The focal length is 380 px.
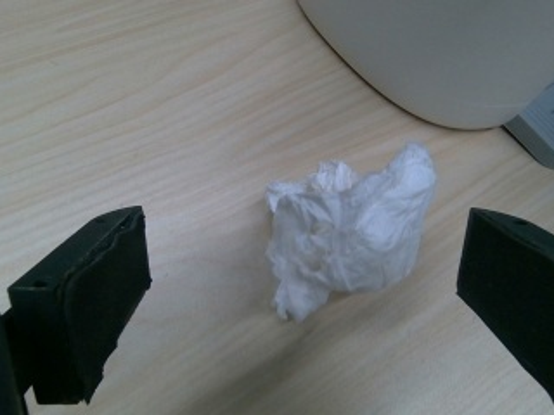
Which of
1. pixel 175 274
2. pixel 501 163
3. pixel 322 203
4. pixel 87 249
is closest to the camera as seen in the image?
pixel 87 249

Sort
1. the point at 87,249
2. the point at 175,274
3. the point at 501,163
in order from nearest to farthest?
the point at 87,249 → the point at 175,274 → the point at 501,163

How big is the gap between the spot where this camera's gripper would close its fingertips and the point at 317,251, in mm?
14

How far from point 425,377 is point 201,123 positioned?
15.0cm

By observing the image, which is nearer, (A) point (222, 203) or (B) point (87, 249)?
(B) point (87, 249)

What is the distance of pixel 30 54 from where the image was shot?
206mm

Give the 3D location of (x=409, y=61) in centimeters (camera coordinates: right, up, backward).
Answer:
(6.2, 6.9, -17.8)

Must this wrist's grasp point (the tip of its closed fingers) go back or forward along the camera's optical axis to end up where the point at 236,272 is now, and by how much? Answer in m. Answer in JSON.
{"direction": "forward", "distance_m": 0.042}

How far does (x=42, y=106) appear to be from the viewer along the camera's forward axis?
18.9 cm

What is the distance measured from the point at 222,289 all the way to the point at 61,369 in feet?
0.294

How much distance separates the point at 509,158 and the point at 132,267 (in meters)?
0.191

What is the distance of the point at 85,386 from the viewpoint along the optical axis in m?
0.066

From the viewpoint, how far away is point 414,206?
0.123 m

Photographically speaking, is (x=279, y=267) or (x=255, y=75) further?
(x=255, y=75)

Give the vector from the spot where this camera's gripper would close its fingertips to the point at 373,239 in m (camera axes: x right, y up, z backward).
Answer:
(0.023, -0.003, -0.005)

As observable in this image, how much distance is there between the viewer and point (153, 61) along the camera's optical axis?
209 mm

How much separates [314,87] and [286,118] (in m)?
0.028

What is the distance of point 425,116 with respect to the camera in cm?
19.5

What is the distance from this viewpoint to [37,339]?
6.1 cm

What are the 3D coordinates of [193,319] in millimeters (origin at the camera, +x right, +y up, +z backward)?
(-33, -44, -146)

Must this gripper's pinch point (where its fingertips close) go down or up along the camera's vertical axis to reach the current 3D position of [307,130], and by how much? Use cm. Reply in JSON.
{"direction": "up", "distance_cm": 4.7}

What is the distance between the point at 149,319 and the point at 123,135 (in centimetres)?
9.2

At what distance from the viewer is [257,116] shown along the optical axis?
0.639 feet

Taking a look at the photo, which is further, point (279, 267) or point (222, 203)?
point (222, 203)

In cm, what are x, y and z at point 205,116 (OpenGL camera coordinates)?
(-3.7, 4.7, -19.3)

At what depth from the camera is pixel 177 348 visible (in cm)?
14.0

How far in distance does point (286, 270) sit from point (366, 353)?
47 mm
